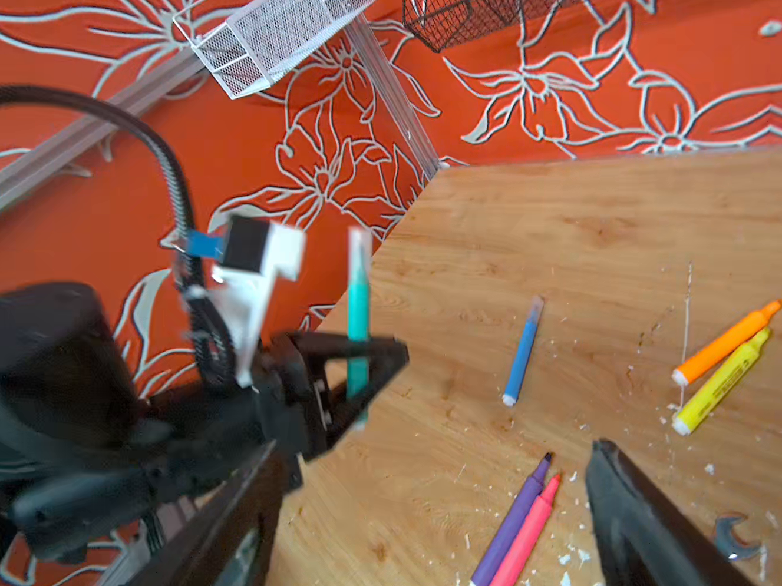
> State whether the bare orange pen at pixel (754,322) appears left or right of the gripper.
Right, judging by the image.
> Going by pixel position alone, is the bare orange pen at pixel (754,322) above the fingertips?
Yes.
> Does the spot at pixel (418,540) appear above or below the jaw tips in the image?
In the image, the spot at pixel (418,540) is below the jaw tips.
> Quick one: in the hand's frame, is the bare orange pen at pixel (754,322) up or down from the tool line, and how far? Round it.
Shift 14 centimetres down.
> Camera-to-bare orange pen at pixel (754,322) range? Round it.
I'd estimate 36 centimetres.
